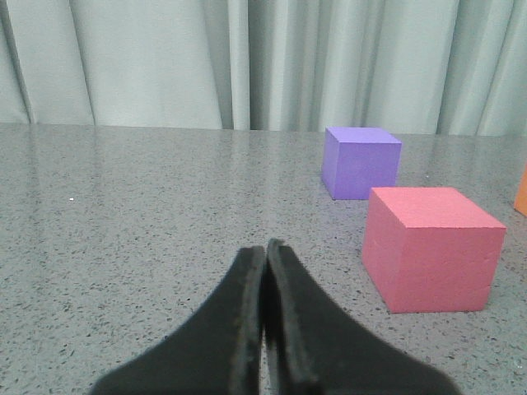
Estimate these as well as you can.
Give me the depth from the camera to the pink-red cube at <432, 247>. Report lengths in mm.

232mm

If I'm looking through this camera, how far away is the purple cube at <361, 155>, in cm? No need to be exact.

39cm

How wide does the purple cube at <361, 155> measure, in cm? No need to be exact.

8cm

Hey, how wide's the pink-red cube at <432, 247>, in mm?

86mm

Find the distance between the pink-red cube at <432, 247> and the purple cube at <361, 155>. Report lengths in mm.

167mm

